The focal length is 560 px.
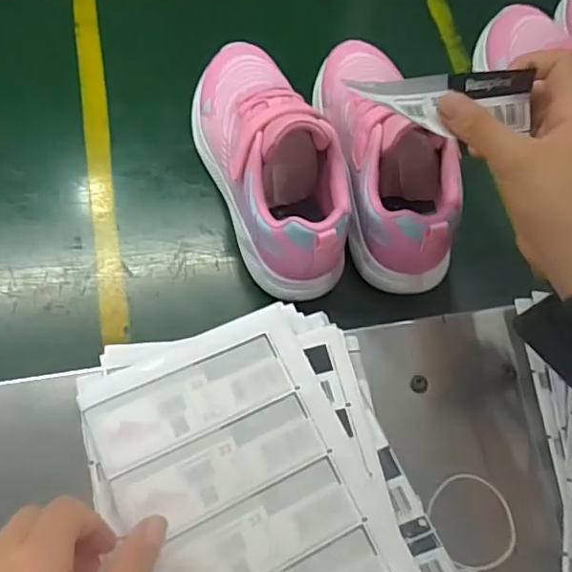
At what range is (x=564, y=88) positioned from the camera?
0.33 metres

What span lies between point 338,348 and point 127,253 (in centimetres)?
18.2

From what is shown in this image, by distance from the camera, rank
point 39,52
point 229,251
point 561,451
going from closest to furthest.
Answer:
point 561,451 → point 229,251 → point 39,52

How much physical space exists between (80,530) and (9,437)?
0.381ft

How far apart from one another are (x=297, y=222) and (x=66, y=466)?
0.727 ft

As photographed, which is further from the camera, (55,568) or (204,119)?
(204,119)

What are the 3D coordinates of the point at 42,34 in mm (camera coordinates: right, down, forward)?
(-227, -234, 501)

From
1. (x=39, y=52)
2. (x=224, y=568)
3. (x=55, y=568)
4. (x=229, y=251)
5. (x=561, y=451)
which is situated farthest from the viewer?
(x=39, y=52)

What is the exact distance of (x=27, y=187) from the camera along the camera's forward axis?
44.7 cm

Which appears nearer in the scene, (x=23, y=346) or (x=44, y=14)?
(x=23, y=346)

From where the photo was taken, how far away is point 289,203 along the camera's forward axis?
1.428 feet

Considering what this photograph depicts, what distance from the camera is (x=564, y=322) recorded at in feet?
1.10

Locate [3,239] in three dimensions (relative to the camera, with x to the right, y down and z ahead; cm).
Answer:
(-22.4, -3.7, 43.1)

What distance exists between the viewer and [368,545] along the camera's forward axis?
34.6cm

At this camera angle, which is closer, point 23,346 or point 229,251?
point 23,346

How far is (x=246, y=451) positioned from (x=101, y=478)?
0.09 metres

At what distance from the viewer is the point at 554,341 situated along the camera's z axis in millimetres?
354

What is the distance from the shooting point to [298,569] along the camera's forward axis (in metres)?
0.33

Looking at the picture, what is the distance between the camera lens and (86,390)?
0.34 meters

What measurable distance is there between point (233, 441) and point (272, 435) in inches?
0.95

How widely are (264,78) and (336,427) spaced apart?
27.7 cm

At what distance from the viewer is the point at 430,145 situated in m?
0.41

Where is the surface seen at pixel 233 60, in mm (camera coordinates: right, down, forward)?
(-44, -190, 465)
